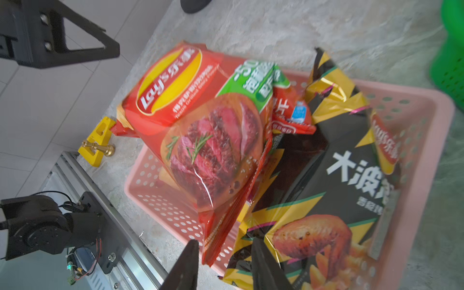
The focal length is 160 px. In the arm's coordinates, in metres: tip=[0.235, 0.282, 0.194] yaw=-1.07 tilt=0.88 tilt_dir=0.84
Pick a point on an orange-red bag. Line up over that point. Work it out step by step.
Orange-red bag: at (200, 131)
Going straight down, the gripper lands at: (251, 235)
Offset right in the picture ≈ -0.017 m
Offset up in the picture ≈ 0.069 m
Picture right, in the arm's axes = (cos(yaw), sin(yaw)) = (cos(-1.07), sin(-1.07)) = (0.480, -0.877)
Picture up, in the arm's axes = (-sin(yaw), cos(yaw)) = (0.877, 0.480)
Move = offset right × picture right + offset up × picture up = -0.017 × (0.480, -0.877) + 0.069 × (0.877, 0.480) = (0.052, 0.048) m
Goal = tip + move = (0.235, 0.282) + (0.052, 0.048) = (0.287, 0.330) m
Distance to move = √(0.052² + 0.048²) = 0.071 m
Lined up before moving (within 0.02 m)? 0.071 ≥ 0.02, so no
